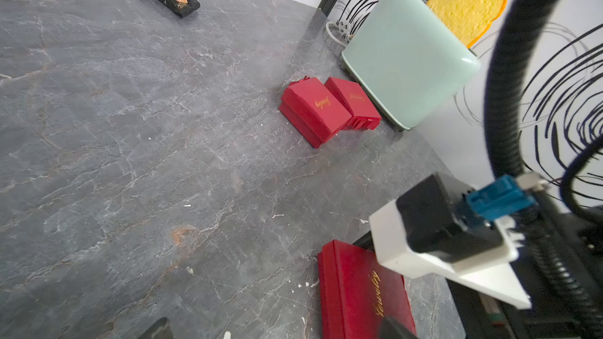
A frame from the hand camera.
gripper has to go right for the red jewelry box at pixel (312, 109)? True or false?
True.
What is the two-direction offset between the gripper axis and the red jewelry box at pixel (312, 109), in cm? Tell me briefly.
It's 5.0 cm right and 4.6 cm up.
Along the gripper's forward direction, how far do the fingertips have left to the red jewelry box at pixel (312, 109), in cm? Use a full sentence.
The along-axis distance from the fingertips to the red jewelry box at pixel (312, 109) works out to 25.7 cm.
